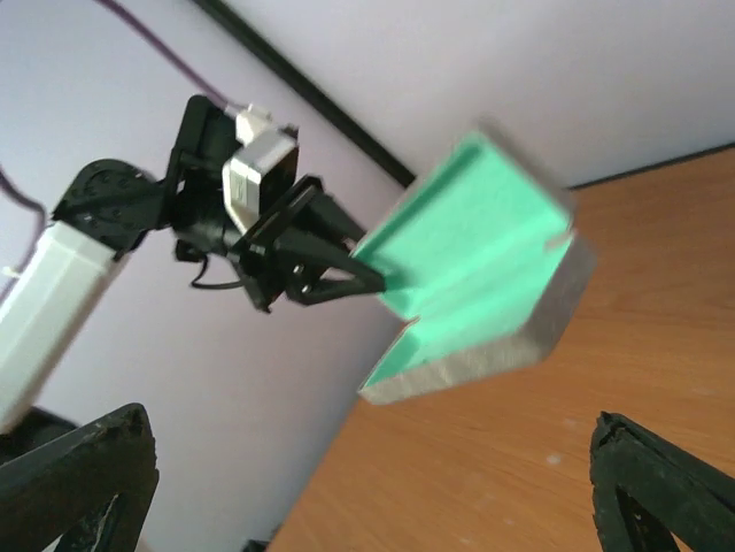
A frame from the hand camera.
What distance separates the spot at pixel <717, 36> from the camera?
0.433 meters.
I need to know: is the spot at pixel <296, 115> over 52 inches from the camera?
No.
